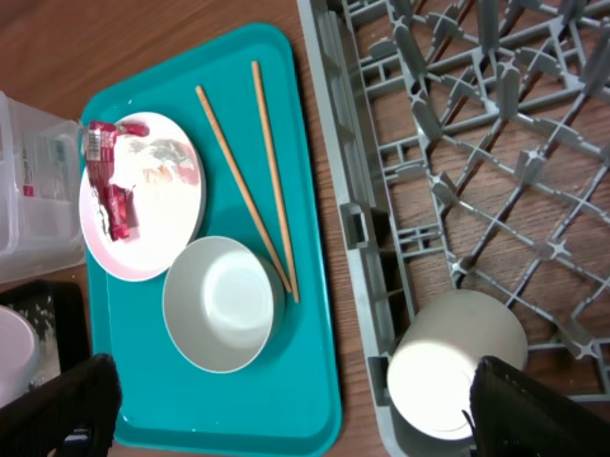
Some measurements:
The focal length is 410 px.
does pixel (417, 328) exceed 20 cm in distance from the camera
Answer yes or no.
yes
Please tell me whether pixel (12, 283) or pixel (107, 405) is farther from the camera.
pixel (12, 283)
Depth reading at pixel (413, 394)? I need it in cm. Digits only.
22.4
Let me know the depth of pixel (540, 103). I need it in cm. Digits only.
29.7
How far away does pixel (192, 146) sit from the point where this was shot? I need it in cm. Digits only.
41.8
